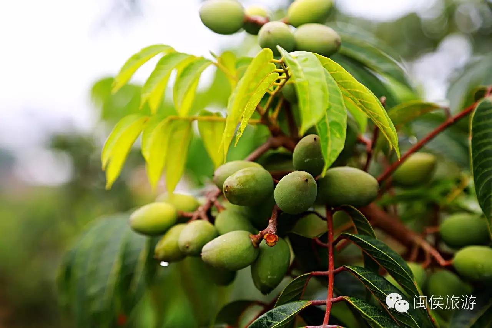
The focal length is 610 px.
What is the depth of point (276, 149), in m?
0.43
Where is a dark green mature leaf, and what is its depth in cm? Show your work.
Pixel: (332, 125)
Endpoints: (323, 173), (332, 78)
Size in the image = sqrt((332 - 323)^2 + (173 - 78)^2) = 95 px
Physical size: about 4.4 cm
Distance from the camera = focal length * physical size / size in the image = 610 * 4.4 / 95 = 28.3 cm
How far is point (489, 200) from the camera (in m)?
0.36
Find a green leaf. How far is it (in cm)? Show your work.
Pixel: (246, 93)
Endpoints: (219, 149), (267, 48)
Size in the image = sqrt((267 - 219)^2 + (149 - 48)^2) = 112 px
Physical size: about 5.4 cm
Distance from the camera = focal length * physical size / size in the image = 610 * 5.4 / 112 = 29.4 cm
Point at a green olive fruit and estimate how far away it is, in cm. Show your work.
Pixel: (347, 187)
Endpoints: (318, 187), (379, 187)
Size in the image = 379 - 318 = 61 px
Physical size: about 3.6 cm
Distance from the camera = focal length * physical size / size in the image = 610 * 3.6 / 61 = 36.0 cm
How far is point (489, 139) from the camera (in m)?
0.37
